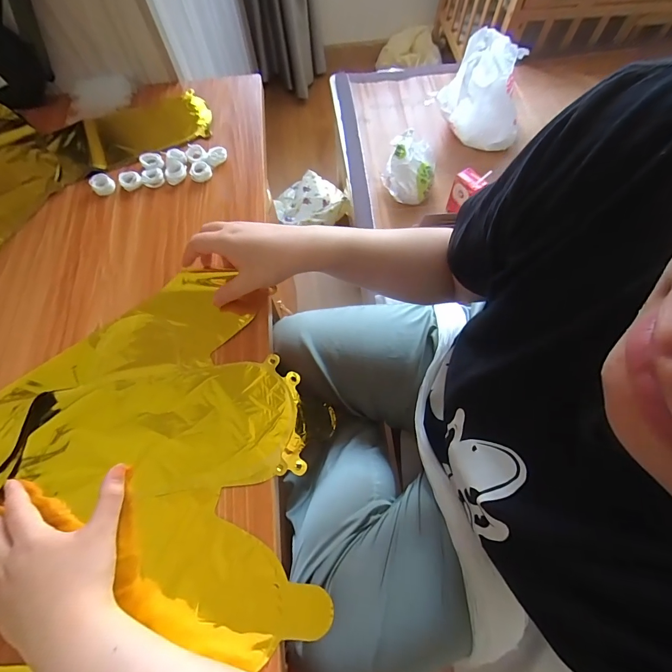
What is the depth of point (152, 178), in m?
0.500
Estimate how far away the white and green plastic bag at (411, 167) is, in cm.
88.9
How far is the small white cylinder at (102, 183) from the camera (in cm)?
50.1
